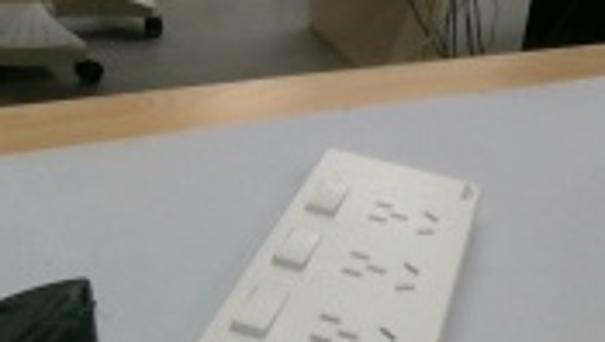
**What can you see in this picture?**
A white socket panel with switches, a table, cables, black casters and a dark object at the corner.

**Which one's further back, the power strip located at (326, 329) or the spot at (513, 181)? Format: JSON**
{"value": "spot at (513, 181)"}

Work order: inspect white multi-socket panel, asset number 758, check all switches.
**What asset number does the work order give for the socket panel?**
The work order gives asset number 758.

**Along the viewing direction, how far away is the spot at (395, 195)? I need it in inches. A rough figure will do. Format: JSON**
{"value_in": 15}

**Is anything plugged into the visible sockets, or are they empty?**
They are empty.

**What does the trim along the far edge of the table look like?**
It is a light tan band that looks like wood.

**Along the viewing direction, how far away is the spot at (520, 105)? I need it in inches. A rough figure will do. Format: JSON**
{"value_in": 21}

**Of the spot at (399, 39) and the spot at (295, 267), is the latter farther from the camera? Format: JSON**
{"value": false}

